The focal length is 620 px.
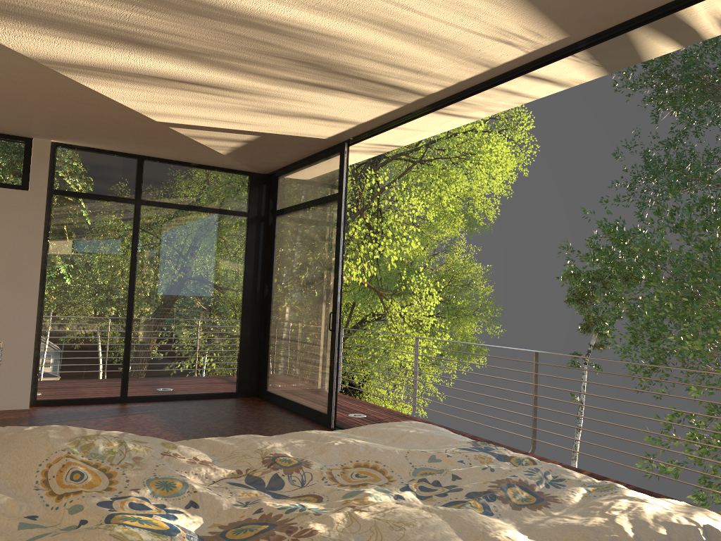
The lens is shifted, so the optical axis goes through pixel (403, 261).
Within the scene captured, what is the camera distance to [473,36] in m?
3.02

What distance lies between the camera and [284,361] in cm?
627

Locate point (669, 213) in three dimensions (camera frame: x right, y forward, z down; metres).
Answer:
(4.12, 9.65, -0.73)

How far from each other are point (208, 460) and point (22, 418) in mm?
4363

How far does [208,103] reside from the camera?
3.81 m

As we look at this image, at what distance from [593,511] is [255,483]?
0.89 metres

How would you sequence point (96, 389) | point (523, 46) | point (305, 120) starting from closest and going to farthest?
point (523, 46) < point (305, 120) < point (96, 389)

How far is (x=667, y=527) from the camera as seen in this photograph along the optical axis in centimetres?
139

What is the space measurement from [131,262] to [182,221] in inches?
25.8

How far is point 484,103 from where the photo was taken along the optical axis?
14.9 ft

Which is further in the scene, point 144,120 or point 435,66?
point 144,120

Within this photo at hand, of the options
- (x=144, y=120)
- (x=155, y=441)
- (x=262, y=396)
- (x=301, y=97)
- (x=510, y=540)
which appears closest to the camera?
(x=510, y=540)

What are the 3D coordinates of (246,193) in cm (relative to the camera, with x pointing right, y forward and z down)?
(-175, 691, -75)

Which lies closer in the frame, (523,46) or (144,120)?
(523,46)

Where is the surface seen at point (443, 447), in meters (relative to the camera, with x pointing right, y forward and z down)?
(0.14, 2.20, 0.66)

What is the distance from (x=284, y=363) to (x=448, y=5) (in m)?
4.46

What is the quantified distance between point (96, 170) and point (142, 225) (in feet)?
2.23

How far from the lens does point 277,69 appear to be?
3.26 m

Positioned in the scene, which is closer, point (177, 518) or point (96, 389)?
point (177, 518)

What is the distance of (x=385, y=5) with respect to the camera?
8.35 ft

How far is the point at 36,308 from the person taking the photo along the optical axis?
570cm

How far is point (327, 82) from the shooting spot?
3.59 meters

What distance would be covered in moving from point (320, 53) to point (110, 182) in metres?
3.99
